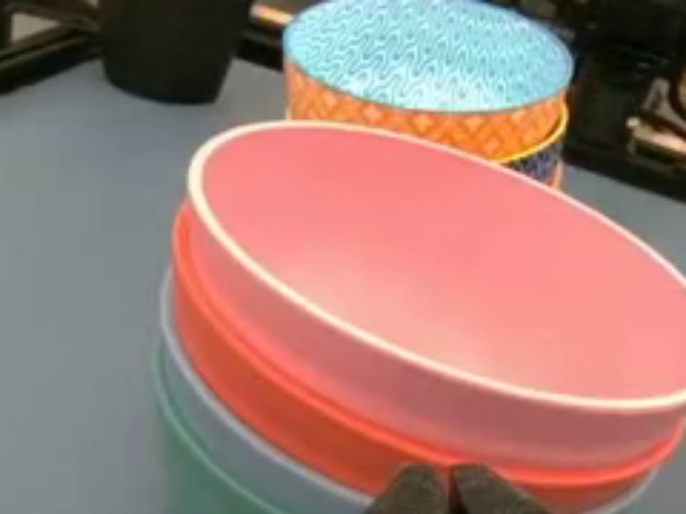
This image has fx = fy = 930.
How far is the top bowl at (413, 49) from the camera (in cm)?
40.3
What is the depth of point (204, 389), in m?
0.22
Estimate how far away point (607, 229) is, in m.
0.30
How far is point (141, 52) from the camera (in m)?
0.61
